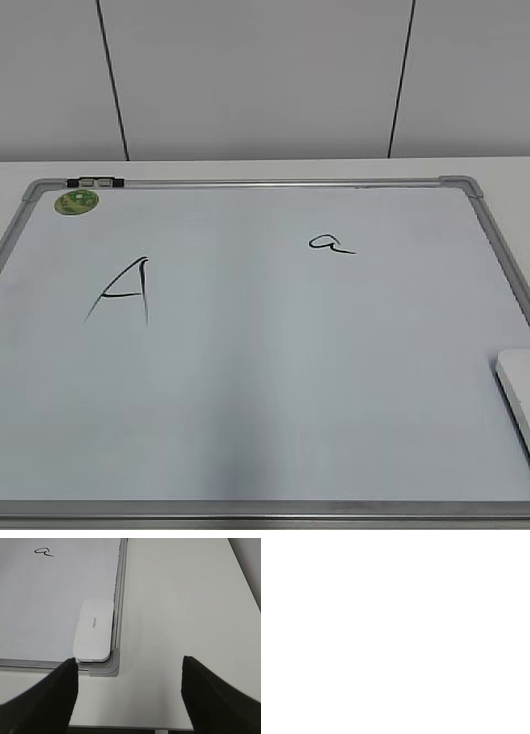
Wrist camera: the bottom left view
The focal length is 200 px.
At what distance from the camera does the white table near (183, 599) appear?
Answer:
Roughly 43.7 cm
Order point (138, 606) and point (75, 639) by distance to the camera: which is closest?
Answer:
Point (75, 639)
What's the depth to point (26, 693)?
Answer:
Roughly 8.1 cm
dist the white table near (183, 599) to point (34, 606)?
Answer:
Roughly 31.4 cm
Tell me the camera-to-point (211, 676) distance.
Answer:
Roughly 9.4 cm
